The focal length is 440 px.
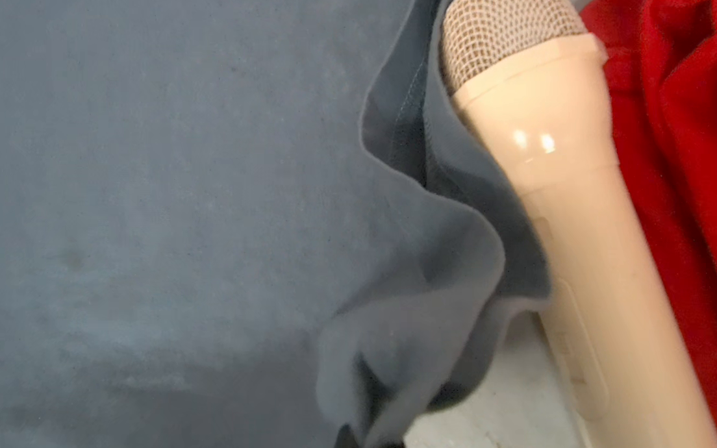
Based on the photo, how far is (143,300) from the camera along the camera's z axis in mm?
179

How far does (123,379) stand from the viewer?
17.8cm

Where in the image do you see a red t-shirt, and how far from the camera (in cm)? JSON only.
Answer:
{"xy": [714, 215], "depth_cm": 11.4}

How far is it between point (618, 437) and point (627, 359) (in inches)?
0.80

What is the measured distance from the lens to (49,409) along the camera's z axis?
185 mm

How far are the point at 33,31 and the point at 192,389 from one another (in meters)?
0.183

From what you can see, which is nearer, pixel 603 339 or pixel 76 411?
pixel 603 339

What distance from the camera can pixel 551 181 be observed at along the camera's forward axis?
0.386ft

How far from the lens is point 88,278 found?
0.616 ft

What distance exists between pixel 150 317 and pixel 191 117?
0.257ft

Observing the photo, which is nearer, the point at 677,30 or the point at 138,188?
the point at 677,30

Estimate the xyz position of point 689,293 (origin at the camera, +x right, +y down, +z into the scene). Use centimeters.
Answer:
(9.9, 1.9, 12.9)

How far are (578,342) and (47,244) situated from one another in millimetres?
212

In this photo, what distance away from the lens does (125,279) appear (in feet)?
0.600

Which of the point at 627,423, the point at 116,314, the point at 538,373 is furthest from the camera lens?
the point at 116,314

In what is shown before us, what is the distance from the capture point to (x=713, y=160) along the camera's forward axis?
0.116 m

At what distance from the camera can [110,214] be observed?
0.191m

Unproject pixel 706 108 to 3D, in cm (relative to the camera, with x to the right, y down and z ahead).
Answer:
(9.8, -3.1, 11.8)

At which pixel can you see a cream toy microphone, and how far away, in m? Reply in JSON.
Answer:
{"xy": [585, 228], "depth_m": 0.115}
